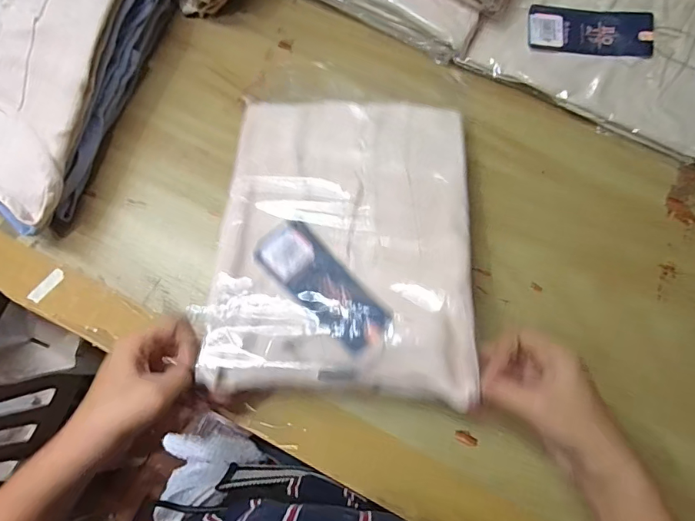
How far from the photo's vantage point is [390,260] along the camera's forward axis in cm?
37.9

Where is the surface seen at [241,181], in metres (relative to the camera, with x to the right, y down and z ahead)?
(-0.092, -0.069, 0.403)

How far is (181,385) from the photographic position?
31.0cm

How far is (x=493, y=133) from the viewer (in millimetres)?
445

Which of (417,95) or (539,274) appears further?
(417,95)

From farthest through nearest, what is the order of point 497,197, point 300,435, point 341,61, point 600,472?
point 341,61
point 497,197
point 300,435
point 600,472

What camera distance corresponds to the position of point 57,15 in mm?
399

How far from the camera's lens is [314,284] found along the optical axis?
376mm

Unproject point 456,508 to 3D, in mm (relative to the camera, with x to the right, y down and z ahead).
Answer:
(85, 193, 362)

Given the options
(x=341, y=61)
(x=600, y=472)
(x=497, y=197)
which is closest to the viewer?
(x=600, y=472)

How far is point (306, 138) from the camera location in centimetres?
42.5

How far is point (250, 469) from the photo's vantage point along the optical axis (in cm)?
44.0

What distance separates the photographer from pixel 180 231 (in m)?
0.428

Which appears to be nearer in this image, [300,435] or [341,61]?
[300,435]

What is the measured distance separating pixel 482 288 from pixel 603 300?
10.4 centimetres

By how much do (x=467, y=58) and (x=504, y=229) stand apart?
173 mm

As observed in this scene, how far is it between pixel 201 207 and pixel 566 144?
0.350 metres

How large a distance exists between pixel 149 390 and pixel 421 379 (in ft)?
0.610

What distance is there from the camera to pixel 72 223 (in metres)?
0.431

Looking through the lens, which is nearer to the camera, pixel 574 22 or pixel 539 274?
pixel 539 274

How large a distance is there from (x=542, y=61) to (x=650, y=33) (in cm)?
10.9

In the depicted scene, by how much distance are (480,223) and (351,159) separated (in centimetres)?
13.3

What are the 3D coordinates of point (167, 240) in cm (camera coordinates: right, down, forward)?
(-16.5, -1.9, 42.5)
